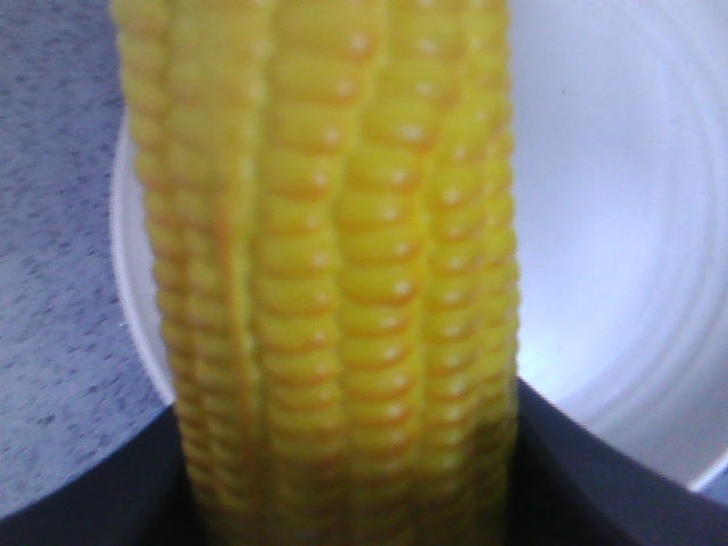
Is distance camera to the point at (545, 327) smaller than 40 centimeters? Yep.
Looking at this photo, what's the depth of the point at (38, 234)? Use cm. 19.1 centimeters, roughly.
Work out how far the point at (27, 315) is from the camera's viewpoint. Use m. The camera is 0.194 meters from the point at (27, 315).
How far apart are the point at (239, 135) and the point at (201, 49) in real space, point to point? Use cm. 1.0 centimeters or so.
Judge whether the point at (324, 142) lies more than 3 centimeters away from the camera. Yep.
